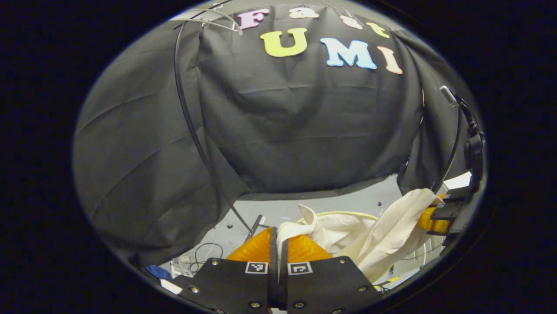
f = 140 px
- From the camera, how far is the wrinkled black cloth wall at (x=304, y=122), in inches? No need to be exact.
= 30
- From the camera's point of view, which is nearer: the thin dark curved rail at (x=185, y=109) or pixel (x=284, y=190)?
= thin dark curved rail at (x=185, y=109)
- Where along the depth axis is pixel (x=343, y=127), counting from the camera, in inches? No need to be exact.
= 30
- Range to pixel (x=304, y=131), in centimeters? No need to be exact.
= 80
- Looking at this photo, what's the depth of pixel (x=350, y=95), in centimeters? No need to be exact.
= 66
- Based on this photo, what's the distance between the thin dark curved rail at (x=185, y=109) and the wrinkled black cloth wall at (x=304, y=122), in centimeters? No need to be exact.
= 62
